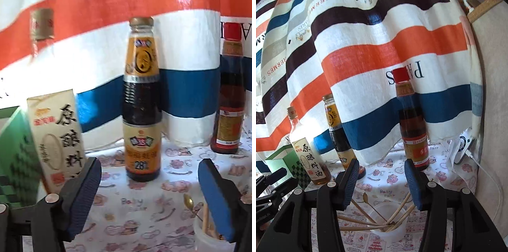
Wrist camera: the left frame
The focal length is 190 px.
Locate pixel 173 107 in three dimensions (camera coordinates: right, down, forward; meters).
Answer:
(0.066, -0.026, 0.260)

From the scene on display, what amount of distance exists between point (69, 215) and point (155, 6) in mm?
256

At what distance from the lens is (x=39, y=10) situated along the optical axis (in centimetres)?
16.8

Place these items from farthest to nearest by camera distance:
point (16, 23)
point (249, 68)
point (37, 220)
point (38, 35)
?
point (249, 68)
point (16, 23)
point (38, 35)
point (37, 220)

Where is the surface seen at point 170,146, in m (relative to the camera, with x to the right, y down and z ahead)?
(0.091, 0.042, 0.381)

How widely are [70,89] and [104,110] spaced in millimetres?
86

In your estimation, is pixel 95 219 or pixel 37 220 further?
pixel 95 219

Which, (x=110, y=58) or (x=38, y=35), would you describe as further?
(x=110, y=58)

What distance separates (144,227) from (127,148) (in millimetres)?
139

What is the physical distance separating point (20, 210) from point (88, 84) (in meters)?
0.210

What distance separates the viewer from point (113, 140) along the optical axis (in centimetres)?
32.3

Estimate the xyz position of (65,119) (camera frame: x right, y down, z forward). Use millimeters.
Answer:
(-71, -7, 215)

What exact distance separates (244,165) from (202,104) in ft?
0.592

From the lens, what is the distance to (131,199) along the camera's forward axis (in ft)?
0.877

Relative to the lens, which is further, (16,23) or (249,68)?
(249,68)

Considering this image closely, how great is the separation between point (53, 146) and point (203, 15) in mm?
239

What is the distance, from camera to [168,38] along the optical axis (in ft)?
0.746

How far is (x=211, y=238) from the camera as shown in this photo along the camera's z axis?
22.1 centimetres

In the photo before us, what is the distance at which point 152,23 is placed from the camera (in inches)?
8.93

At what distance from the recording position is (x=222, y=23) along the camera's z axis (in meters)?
0.284

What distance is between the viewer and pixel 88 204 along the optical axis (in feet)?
0.309

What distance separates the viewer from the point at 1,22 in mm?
211

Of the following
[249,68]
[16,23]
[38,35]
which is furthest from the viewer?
[249,68]
